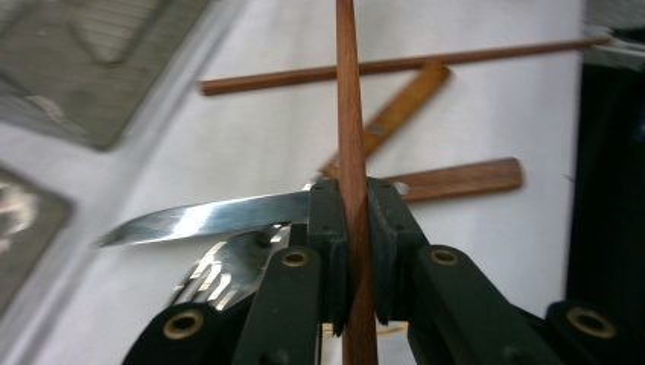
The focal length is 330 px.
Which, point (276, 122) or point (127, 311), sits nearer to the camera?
point (127, 311)

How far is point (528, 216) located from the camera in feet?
0.520

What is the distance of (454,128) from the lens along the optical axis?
181mm

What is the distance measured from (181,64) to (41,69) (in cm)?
8.4

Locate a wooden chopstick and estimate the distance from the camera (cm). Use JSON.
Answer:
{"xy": [350, 137], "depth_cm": 10.6}

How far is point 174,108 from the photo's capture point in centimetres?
19.9

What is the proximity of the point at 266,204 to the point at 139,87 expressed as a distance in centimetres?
11.1

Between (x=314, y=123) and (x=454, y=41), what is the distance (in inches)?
4.17

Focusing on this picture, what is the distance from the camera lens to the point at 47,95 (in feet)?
0.478

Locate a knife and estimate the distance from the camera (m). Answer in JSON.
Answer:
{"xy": [206, 218], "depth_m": 0.154}

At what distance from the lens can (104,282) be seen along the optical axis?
0.157 metres

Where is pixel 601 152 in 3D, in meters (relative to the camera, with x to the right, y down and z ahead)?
(0.164, -0.018, 0.193)

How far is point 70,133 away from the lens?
0.174m

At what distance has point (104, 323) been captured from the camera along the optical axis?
0.149m

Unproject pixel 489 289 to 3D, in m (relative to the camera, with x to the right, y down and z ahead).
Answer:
(0.030, 0.019, 0.059)

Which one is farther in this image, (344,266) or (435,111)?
(435,111)

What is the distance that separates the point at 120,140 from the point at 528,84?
0.239 meters

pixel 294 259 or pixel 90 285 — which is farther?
pixel 90 285

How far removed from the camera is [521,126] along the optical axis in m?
0.178
